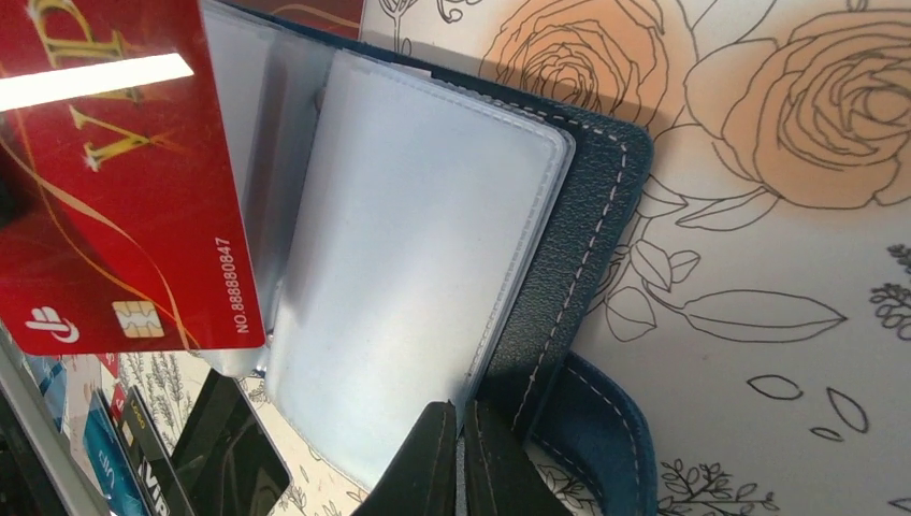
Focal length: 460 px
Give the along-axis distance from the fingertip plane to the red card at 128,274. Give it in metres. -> 0.014 metres
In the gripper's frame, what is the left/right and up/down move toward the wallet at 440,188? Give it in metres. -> Left by 0.006 metres; up by 0.046 metres
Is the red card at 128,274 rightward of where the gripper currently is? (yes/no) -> No
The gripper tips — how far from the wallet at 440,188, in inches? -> 1.9 inches
